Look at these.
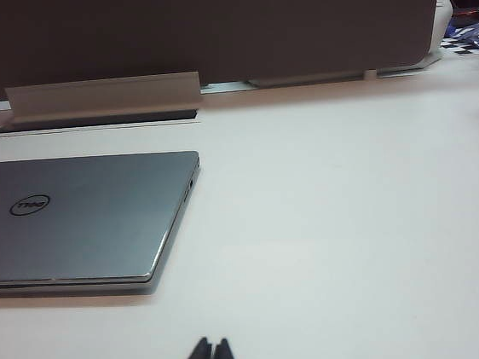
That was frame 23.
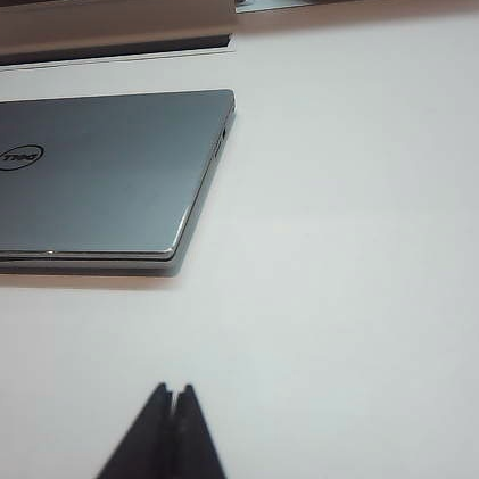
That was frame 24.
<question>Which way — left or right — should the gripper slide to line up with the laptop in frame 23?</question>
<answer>left</answer>
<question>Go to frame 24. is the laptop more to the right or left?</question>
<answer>left</answer>
